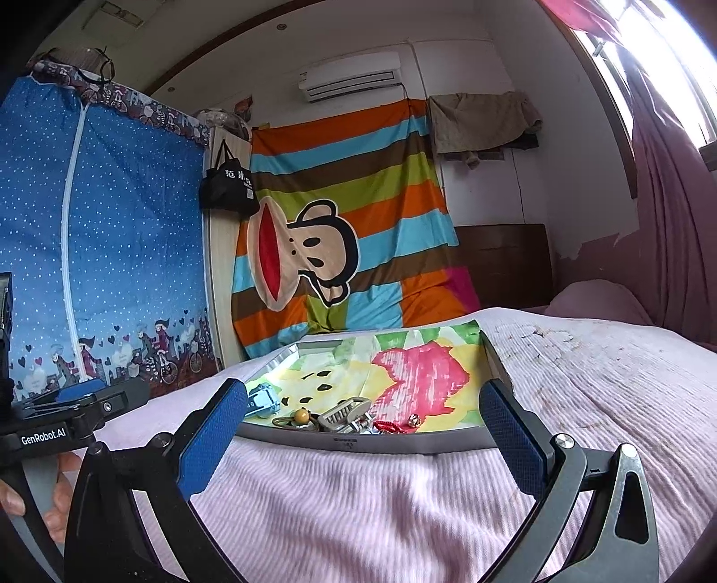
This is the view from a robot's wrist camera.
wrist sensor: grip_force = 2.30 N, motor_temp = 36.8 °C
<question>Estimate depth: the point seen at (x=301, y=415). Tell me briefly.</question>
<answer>Depth: 29.5 cm.</answer>
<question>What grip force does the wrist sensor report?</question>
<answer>The wrist sensor reports a grip force of 2.30 N.</answer>
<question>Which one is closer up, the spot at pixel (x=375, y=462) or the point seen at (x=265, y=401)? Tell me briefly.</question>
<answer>The spot at pixel (x=375, y=462).</answer>
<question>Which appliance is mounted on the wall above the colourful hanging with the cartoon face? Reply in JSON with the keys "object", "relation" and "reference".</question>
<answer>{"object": "air conditioner", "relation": "above", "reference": "colourful hanging with the cartoon face"}</answer>
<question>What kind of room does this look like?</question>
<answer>It looks like a bedroom, with a bed in the foreground.</answer>
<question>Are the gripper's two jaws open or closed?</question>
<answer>Open</answer>
